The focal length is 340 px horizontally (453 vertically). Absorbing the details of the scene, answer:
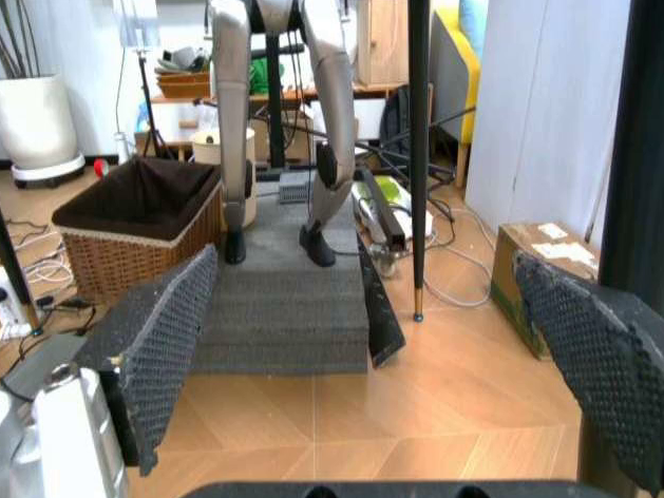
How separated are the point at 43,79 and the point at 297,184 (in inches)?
69.63

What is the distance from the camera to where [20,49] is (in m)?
2.18

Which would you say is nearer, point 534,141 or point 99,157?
point 534,141

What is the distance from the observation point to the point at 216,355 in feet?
3.14

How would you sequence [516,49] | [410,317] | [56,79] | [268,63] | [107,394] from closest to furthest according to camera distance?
[107,394], [410,317], [516,49], [268,63], [56,79]

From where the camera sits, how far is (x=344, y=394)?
0.92m

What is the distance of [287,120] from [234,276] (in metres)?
1.19

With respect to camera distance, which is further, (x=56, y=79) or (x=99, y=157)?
(x=99, y=157)

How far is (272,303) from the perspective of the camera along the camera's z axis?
1023mm

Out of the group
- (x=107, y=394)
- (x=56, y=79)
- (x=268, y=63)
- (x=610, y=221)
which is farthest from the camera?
(x=56, y=79)

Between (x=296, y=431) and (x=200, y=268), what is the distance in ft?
2.62

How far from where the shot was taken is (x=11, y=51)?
6.966ft

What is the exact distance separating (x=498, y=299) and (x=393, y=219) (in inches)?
17.23

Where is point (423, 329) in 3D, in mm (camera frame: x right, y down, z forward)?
(295, 194, 1101)

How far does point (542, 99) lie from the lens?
1.25 metres

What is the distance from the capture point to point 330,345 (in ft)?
3.11

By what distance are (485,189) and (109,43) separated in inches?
98.82

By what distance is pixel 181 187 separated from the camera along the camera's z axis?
4.122 ft

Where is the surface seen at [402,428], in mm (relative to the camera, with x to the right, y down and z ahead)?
(172, 329, 832)

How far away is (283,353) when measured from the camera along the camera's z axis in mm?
955

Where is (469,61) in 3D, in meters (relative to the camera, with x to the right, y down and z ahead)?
(0.739, -0.759, 1.838)

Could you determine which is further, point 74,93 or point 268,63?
point 74,93

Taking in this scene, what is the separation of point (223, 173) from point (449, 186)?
4.900 feet
